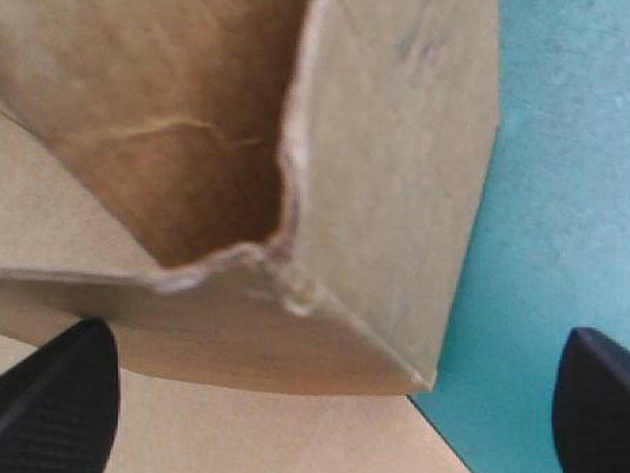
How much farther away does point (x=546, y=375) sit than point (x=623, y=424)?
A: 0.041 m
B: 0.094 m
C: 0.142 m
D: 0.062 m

C

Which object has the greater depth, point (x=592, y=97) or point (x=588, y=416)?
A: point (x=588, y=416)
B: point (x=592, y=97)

B

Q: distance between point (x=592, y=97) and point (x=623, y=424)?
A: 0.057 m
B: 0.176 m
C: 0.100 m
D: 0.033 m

B

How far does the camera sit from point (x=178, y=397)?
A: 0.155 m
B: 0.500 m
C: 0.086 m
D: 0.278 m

D

